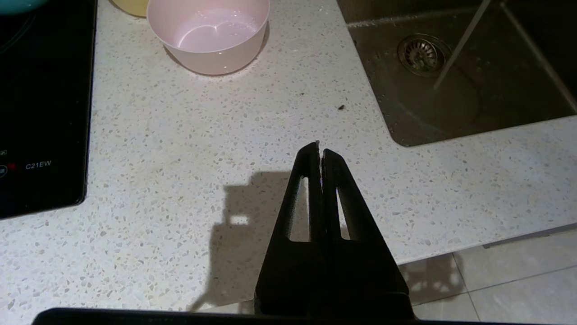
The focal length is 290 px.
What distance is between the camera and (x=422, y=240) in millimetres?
249

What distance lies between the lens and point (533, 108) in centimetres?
55.5

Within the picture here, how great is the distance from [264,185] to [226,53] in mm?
133

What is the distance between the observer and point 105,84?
0.312 meters

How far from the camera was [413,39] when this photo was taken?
2.061ft

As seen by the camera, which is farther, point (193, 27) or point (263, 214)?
point (193, 27)

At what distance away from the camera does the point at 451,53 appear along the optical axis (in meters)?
0.615

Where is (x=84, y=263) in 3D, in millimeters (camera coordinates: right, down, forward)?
(-171, 83, 243)

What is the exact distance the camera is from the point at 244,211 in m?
0.259

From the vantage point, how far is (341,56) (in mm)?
328

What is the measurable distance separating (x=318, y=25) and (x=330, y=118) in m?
0.129

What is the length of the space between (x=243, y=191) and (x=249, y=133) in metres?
0.060

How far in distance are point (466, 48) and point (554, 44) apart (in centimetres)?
16.3

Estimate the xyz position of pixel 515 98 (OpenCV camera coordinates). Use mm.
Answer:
(439, -128, 562)

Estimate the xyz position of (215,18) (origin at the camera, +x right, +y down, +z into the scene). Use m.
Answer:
(-0.086, -0.173, 0.346)

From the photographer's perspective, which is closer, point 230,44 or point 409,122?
point 230,44

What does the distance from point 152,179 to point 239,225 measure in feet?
0.310

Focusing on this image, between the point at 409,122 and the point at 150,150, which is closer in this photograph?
the point at 150,150

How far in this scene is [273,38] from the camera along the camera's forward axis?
33.8cm

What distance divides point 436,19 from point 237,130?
1.977 ft

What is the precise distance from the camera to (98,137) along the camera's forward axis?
0.289 metres

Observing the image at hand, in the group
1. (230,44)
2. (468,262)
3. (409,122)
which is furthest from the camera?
(468,262)

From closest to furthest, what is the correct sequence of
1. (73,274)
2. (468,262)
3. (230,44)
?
(73,274), (230,44), (468,262)
